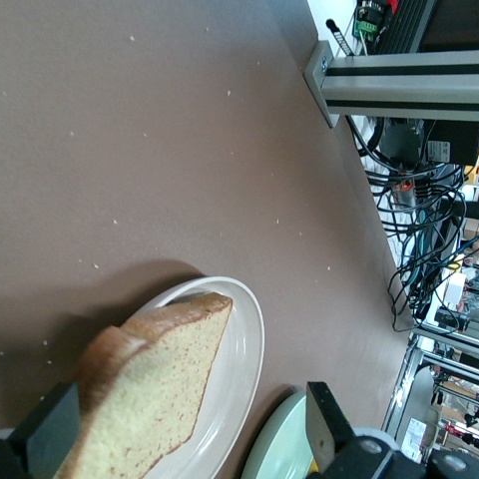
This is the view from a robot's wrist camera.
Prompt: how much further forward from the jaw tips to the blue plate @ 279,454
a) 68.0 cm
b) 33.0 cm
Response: b

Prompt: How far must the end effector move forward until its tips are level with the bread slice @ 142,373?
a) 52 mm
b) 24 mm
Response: b

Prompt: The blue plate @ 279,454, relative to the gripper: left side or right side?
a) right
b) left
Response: a

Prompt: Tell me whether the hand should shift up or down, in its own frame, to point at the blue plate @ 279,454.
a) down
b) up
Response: a

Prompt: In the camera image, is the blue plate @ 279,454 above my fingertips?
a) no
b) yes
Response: a

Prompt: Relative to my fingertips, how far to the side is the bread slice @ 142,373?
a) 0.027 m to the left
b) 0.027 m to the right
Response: a

